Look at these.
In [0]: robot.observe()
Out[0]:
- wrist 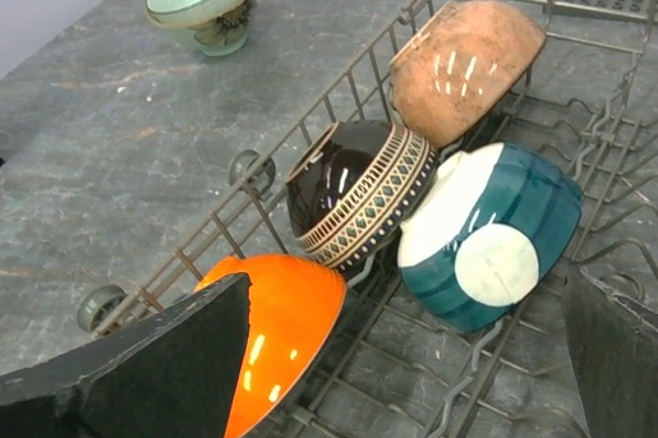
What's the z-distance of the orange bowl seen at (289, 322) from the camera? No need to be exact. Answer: around 27 cm
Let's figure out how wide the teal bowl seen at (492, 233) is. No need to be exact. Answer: around 8 cm
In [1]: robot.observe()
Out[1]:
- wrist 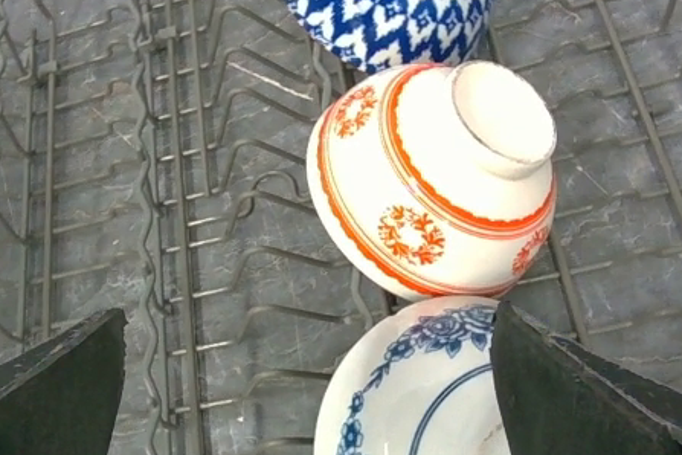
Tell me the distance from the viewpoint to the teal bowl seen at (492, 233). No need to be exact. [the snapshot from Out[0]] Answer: around 27 cm
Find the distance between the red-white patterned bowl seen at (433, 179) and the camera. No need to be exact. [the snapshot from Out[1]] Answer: around 24 cm
